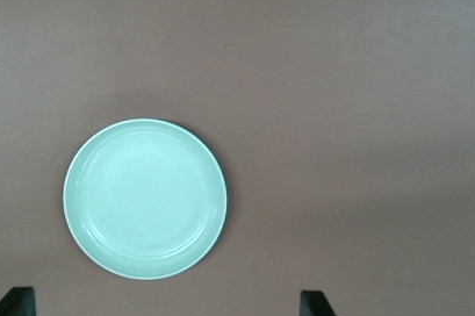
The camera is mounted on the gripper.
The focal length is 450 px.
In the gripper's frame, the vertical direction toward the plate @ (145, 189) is down.
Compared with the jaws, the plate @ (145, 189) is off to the left.
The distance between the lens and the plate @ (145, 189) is 565 millimeters.
